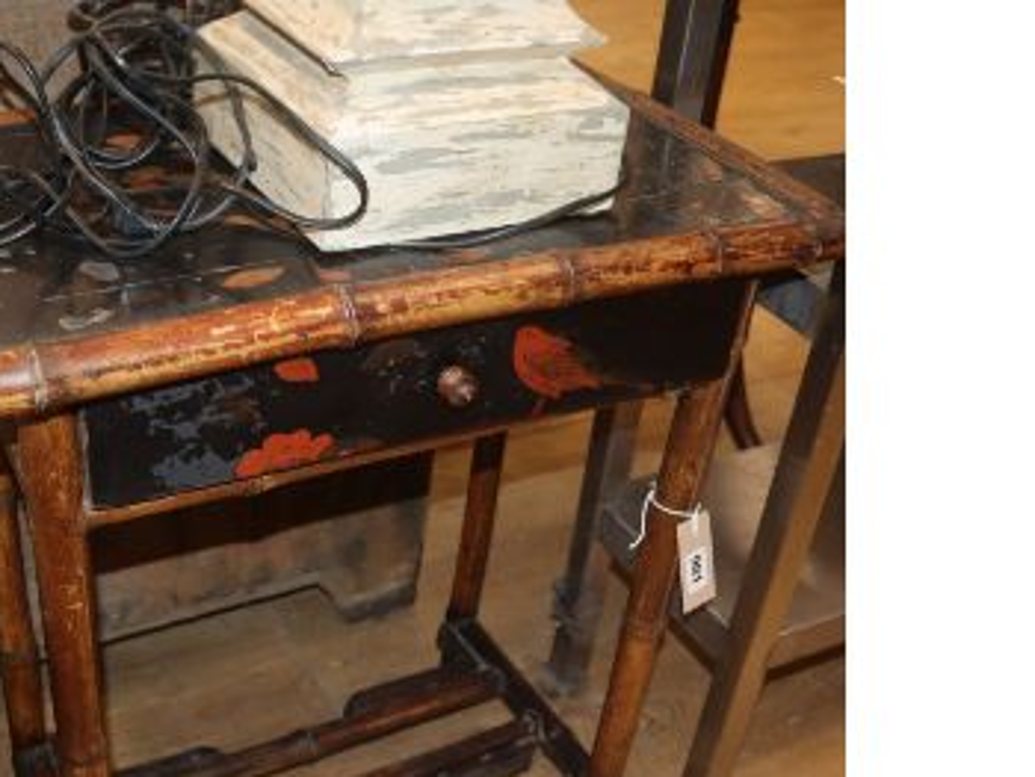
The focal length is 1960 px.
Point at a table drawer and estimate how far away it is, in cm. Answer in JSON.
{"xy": [403, 394], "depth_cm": 139.8}
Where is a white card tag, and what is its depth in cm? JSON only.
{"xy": [696, 562], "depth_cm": 169.7}
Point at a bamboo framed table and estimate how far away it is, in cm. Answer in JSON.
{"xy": [309, 409], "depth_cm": 137.0}
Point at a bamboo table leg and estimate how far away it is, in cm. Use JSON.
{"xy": [78, 716], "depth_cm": 148.4}
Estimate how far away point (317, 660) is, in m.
2.191
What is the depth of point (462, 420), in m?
1.436
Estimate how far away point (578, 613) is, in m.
2.091
